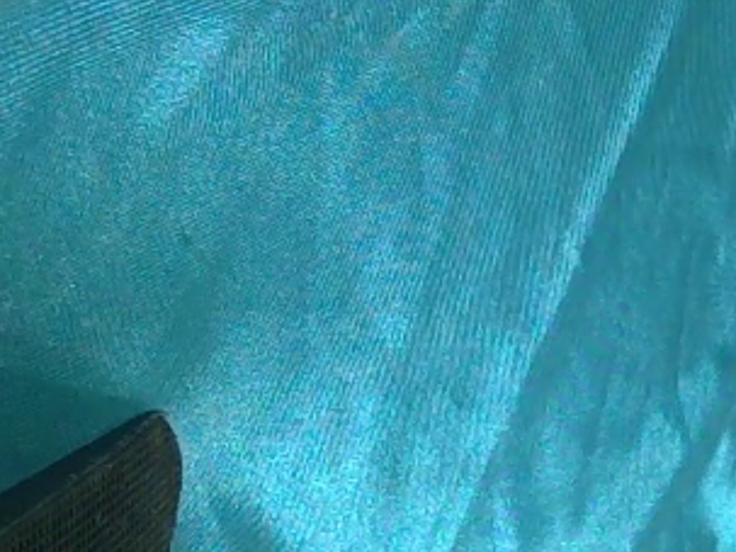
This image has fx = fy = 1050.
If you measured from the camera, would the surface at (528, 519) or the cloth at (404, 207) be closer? cloth at (404, 207)
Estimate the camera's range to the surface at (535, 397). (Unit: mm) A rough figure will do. 218
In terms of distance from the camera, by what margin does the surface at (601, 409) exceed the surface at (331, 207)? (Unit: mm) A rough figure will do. 70
